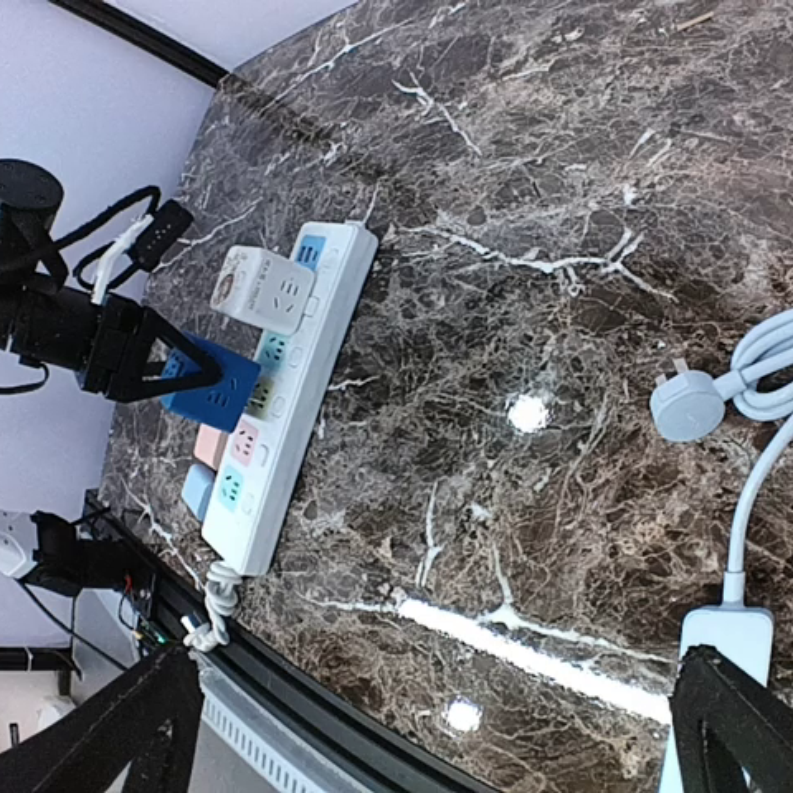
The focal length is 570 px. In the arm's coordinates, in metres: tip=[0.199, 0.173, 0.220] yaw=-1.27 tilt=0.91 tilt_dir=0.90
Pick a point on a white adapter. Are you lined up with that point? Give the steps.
White adapter: pixel (263, 289)
Where the gripper would land if lowered straight down: (687, 584)
Offset right in the picture ~ -0.263 m
Offset up in the picture ~ 0.209 m
Picture right, in the arm's axes = (cos(yaw), sin(yaw)) = (cos(-1.27), sin(-1.27)) = (0.296, -0.955)
Picture up, in the arm's axes = (-sin(yaw), cos(yaw)) = (0.955, 0.296)
Move = offset right * picture right + offset up * picture up = -0.263 * (0.296, -0.955) + 0.209 * (0.955, 0.296) = (0.122, 0.313) m
New position = tip + move = (0.199, 0.173) + (0.122, 0.313) = (0.321, 0.486) m
Distance to move = sqrt(0.122**2 + 0.313**2) = 0.336 m
Lined up (within 0.02 m)? 0.336 >= 0.02, so no
